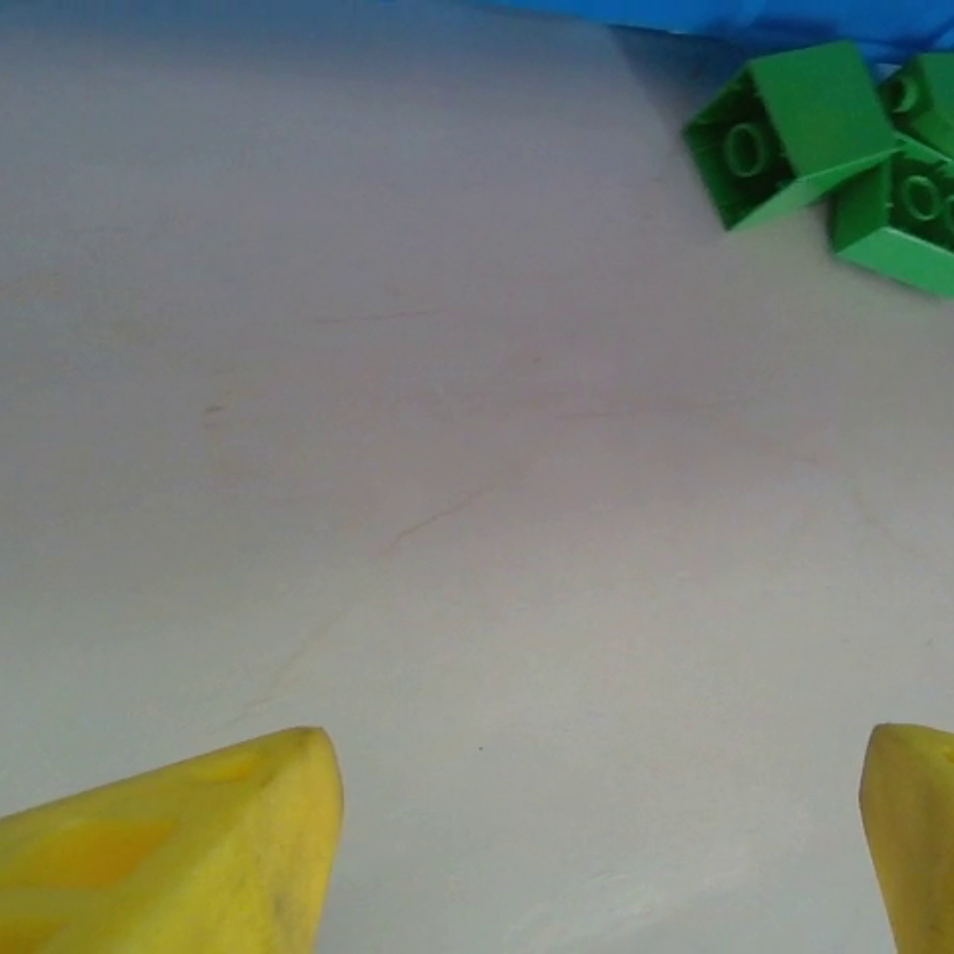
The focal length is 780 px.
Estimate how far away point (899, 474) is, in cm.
22.8
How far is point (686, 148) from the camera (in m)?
0.213
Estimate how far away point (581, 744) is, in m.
0.175
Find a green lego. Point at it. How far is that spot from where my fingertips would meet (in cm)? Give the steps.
Where the fingertips would meet: at (600, 766), depth ≈ 9.4 cm
Green lego: at (795, 124), depth ≈ 18.8 cm
Forward = object depth - fingertip depth = 18.8 - 9.4 = 9.4 cm
Right of the fingertips ≈ 4.9 cm
Down from the fingertips ≈ -12.0 cm
Distance = √(forward² + right² + down²) = √(9.4² + 4.9² + (-12.0)²) = 16.0 cm
